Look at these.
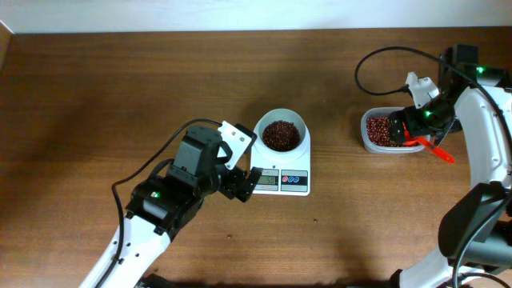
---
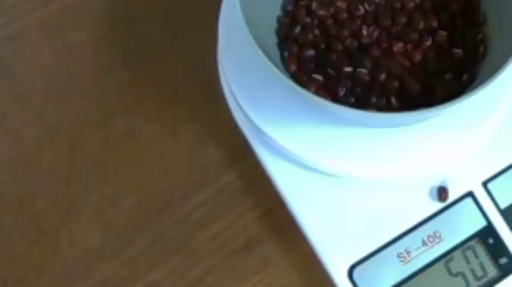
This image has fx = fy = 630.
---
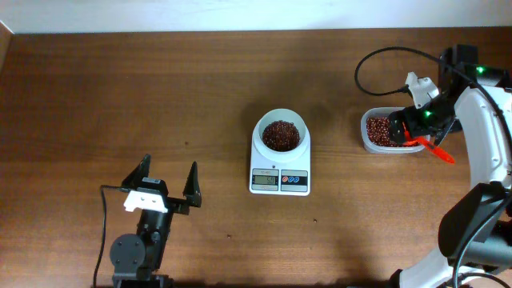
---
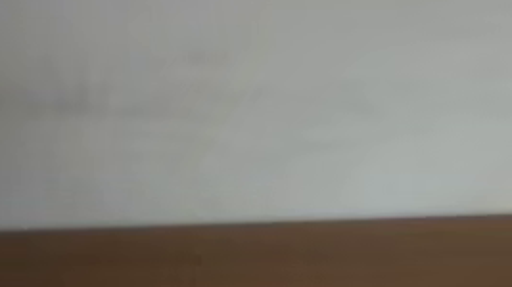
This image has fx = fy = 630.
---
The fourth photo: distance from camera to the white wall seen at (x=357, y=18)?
Estimated at 57.6 centimetres.

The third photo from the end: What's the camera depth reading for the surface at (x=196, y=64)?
Looks like 33.7 centimetres.

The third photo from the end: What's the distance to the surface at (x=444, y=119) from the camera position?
26.2 centimetres.

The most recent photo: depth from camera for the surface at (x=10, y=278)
About 57.3 centimetres from the camera.

